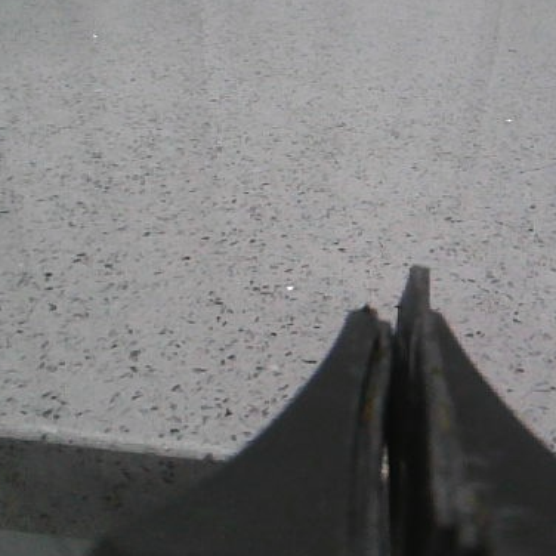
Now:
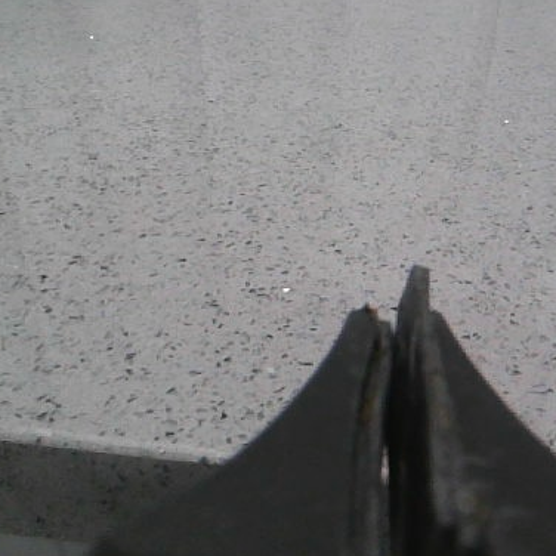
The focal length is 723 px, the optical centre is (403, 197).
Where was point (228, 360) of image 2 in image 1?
[232, 357]
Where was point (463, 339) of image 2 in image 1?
[466, 337]
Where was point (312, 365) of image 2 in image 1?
[315, 364]
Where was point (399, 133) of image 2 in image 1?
[402, 132]
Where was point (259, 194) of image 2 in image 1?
[263, 192]
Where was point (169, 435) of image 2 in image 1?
[173, 432]
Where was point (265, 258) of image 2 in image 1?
[269, 256]
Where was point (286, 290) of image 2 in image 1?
[289, 288]
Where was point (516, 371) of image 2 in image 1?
[520, 370]
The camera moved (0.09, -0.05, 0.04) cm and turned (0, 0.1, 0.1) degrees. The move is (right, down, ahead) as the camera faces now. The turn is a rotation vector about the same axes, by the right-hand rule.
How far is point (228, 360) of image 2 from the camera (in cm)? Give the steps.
In image 1: (232, 357)
Lens distortion: small
With the camera's turn undone = (232, 357) rotated by (0, -0.1, -0.1) degrees = (231, 357)
Parallax in x = 231 - 228 = 3 px, too small to triangulate
Depth by eye ≈ 20.7 cm
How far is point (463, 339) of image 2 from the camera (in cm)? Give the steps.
In image 1: (466, 337)
Lens distortion: small
With the camera's turn undone = (466, 337) rotated by (0, -0.1, -0.1) degrees = (465, 337)
Parallax in x = 465 - 463 = 2 px, too small to triangulate
Depth by eye ≈ 22.4 cm
